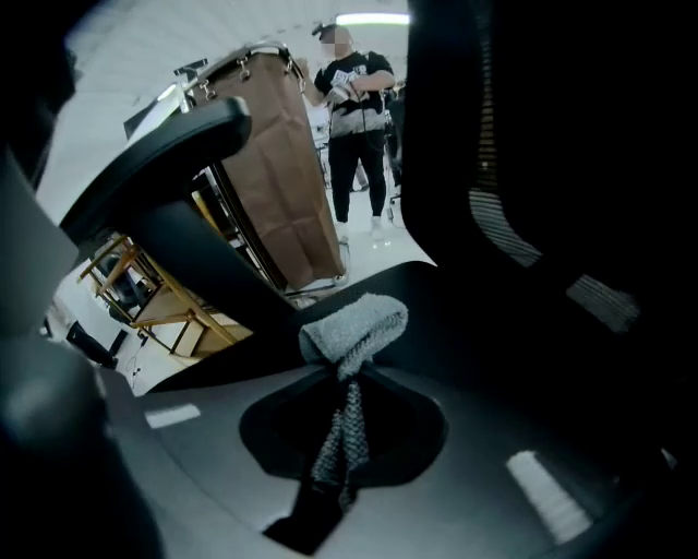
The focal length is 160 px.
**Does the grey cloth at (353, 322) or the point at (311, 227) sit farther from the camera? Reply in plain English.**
That would be the point at (311, 227).

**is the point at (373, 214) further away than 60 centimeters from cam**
yes

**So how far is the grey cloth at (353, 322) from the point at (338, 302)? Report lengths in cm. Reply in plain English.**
~5.8 centimeters

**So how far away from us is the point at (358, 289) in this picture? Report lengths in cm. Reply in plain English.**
It's roughly 16.7 centimeters from the lens.

